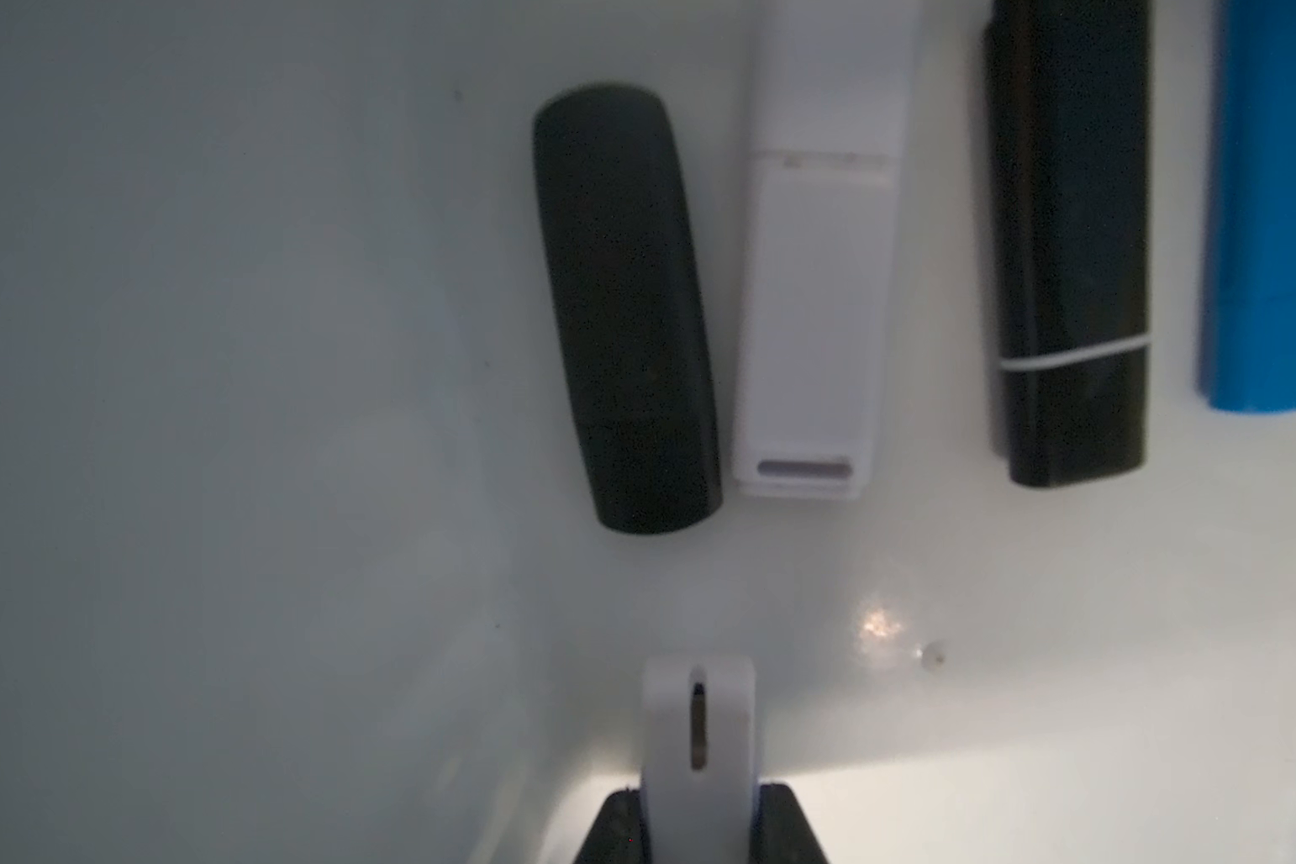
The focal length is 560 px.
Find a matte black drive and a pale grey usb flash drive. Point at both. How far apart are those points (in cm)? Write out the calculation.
Matte black drive: pixel (624, 312), depth ~ 7.2 cm
Pale grey usb flash drive: pixel (696, 740), depth ~ 8.1 cm
Offset across the image ~ 5.6 cm
Depth offset = 8.1 - 7.2 = 0.9 cm
Total distance = sqrt(offset across the image**2 + depth offset**2) = sqrt(5.6**2 + 0.9**2) = 5.7 cm
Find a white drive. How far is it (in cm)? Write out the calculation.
Location: (814, 244)
Edges: (747, 233), (895, 246)
Span in pixels = sqrt((895 - 747)**2 + (246 - 233)**2) = 149 px
Real span ~ 1.9 cm
Depth = focal length * real span / span in pixels = 560 * 1.9 / 149 = 7.1 cm
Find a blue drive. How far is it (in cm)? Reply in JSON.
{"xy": [1293, 171], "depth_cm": 7.1}
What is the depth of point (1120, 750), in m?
0.102
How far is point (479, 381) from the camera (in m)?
0.080
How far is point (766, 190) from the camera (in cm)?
7.0
